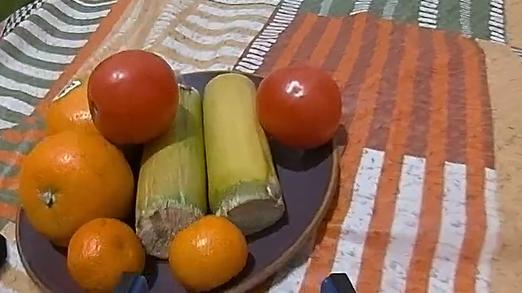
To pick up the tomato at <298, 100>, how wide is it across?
4.4 cm.
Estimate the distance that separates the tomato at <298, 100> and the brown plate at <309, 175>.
3.9 cm.
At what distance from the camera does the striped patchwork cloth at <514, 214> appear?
17.8 cm.
